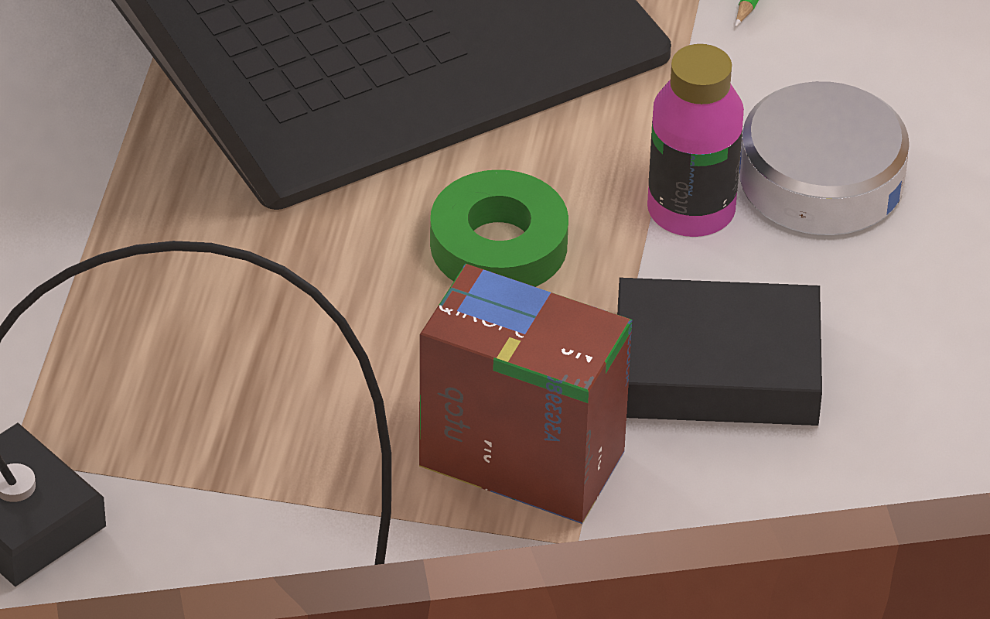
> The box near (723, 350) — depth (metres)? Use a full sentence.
The range from the camera to the box near (723, 350) is 1.99 m.
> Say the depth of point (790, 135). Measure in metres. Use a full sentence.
From the lens, point (790, 135) is about 2.08 m away.
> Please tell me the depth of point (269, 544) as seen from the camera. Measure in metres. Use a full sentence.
From the viewpoint of this photo, point (269, 544) is 1.93 m away.
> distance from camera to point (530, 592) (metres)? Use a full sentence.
In camera coordinates, point (530, 592) has a depth of 1.52 m.
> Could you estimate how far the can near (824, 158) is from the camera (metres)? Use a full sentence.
The estimated depth of the can near (824, 158) from the camera is 2.07 m.
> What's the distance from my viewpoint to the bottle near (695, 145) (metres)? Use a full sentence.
The camera sees the bottle near (695, 145) at a depth of 2.03 m.
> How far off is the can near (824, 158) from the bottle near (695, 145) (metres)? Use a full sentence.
As the crow flies, the bottle near (695, 145) to the can near (824, 158) is 0.08 m.
